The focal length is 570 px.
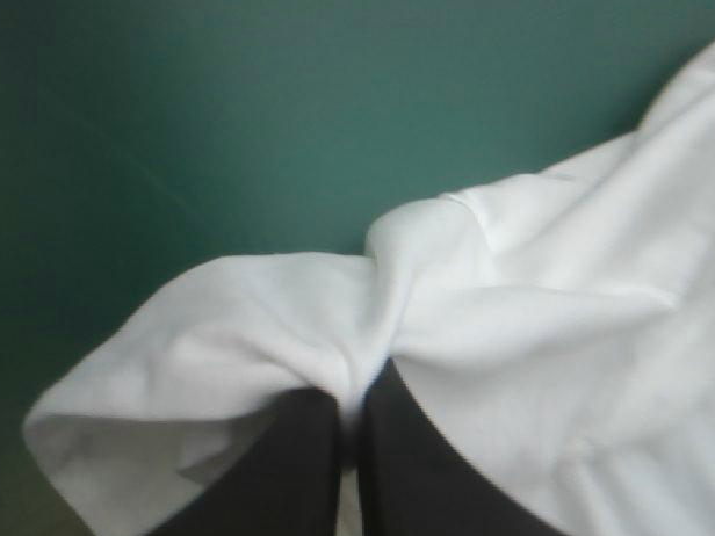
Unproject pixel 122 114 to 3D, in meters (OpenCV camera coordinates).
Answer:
(-0.100, -0.065, 0.240)

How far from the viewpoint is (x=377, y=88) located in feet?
0.83

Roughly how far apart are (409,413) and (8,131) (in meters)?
0.22

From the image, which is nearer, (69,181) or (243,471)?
(243,471)

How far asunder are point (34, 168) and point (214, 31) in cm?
9.5

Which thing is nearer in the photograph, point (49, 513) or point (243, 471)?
point (243, 471)

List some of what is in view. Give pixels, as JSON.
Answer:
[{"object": "cloth", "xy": [469, 304]}]

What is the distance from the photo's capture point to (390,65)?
255 millimetres

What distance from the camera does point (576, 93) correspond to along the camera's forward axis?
26.2 cm

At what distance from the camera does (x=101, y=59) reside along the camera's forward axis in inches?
9.52

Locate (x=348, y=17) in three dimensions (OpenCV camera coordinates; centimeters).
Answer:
(-0.4, -11.3, 25.6)

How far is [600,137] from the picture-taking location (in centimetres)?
26.1

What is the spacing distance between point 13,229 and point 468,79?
0.20m

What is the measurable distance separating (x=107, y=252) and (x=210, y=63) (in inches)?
3.63

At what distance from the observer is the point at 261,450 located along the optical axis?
81mm

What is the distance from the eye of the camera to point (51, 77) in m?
0.24

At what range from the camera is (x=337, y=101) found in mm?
251

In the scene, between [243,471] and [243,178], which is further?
[243,178]
